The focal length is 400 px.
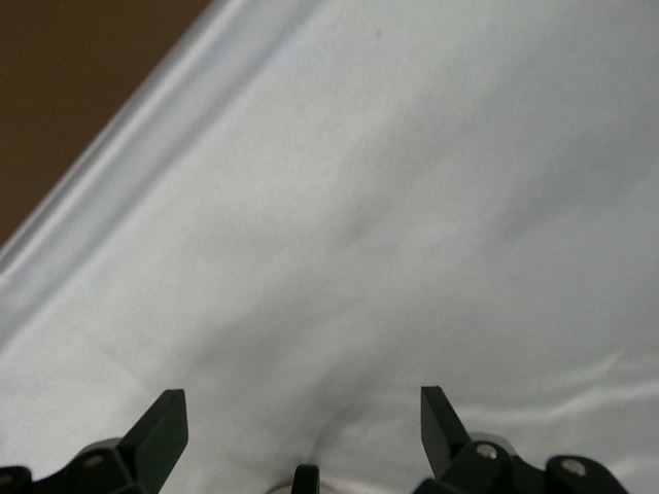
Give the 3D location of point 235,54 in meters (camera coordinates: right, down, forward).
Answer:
(-0.058, -0.116, 0.236)

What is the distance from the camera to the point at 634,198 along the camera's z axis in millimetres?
236

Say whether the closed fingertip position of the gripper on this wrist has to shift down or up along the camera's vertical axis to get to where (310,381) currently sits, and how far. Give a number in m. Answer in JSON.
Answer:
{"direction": "down", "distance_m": 0.033}

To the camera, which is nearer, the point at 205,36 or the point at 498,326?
the point at 205,36

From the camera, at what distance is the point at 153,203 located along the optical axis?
259 mm

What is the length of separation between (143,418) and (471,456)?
0.323 ft

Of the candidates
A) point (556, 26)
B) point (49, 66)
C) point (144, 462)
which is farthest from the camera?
point (49, 66)

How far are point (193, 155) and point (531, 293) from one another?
0.764 ft

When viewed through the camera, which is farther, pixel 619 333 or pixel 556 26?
pixel 619 333

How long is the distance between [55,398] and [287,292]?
200mm

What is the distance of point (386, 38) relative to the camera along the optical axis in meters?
0.227

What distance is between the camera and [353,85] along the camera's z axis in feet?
0.769

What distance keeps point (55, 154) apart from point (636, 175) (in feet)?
1.192

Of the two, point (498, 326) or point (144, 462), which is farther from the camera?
point (498, 326)

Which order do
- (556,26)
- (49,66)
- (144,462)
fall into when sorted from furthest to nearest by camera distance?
(49,66)
(556,26)
(144,462)

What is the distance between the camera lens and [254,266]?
0.865 ft

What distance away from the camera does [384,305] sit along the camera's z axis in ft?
0.863

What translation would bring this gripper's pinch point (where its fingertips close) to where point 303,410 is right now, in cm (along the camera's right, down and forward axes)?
(-1.0, 5.6, 12.1)

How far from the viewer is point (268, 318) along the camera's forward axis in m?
0.271

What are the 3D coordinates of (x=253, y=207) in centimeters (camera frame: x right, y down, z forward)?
(-5.0, -2.6, 25.5)

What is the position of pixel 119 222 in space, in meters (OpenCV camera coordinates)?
(-0.141, -0.017, 0.264)

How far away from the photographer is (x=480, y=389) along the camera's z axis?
0.271 meters

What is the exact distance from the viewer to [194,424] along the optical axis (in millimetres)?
294

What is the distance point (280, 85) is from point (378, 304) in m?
0.150

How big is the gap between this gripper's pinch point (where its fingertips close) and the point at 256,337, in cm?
11.8

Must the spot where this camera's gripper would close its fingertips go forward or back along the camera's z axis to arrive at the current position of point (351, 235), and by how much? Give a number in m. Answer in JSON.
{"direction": "forward", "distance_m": 0.090}

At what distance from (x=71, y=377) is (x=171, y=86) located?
0.222 m
